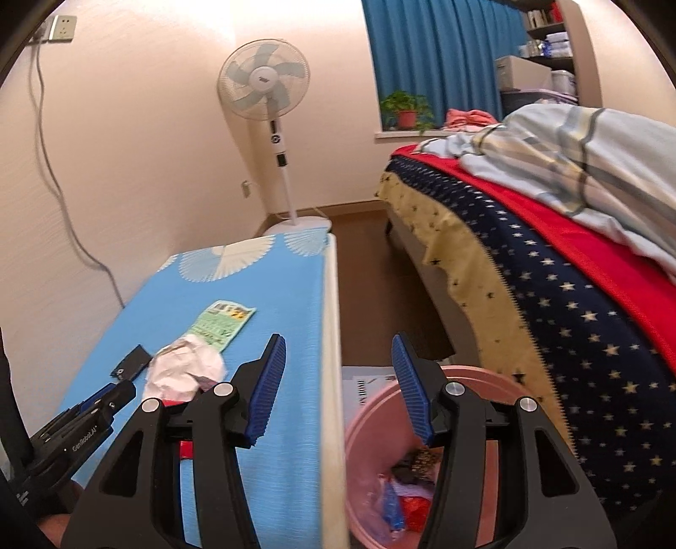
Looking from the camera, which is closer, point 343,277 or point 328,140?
point 343,277

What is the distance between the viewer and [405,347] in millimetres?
103

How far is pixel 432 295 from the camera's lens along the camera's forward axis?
0.64m

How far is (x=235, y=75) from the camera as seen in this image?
0.85 metres

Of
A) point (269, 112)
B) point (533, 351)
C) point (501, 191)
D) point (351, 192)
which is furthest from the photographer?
point (351, 192)

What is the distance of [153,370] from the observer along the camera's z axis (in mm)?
250

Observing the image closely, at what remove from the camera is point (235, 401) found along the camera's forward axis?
73mm

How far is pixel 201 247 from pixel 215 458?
0.89 metres

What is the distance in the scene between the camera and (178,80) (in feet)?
1.90

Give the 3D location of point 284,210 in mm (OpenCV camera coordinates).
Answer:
(-339, -425, 1592)

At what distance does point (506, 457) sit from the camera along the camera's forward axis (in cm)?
5.3

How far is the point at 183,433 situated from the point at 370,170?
1.60 m

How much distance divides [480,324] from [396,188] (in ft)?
2.28

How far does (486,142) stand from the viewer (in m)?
0.44

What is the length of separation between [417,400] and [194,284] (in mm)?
524

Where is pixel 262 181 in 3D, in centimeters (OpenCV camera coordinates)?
(-46.7, -59.2, 148.0)

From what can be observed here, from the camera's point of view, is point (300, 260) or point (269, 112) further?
point (269, 112)

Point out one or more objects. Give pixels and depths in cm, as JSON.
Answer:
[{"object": "white paper", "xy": [183, 372], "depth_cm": 26.1}, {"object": "pink bin", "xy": [380, 422], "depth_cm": 28.7}, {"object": "standing fan", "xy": [270, 97], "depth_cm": 98.4}]
